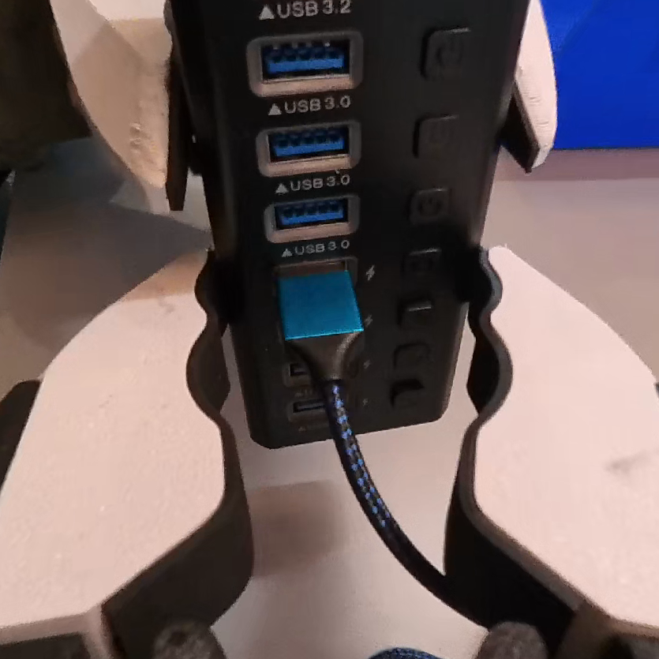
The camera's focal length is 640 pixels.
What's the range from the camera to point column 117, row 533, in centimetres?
7.2 cm

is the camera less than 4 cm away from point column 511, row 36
no

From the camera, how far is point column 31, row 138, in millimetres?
225 mm

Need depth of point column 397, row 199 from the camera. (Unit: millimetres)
109 mm

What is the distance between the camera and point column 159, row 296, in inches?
4.3 in

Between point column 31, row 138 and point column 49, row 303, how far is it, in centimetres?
6.2 cm

